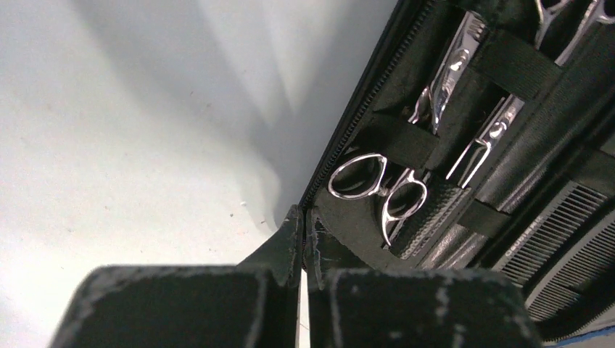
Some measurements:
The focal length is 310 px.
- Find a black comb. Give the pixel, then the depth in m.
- x=554, y=228, 0.174 m
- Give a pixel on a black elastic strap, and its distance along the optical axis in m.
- x=402, y=141, 0.136 m
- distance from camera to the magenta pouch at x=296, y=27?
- This photo doesn't show any magenta pouch.
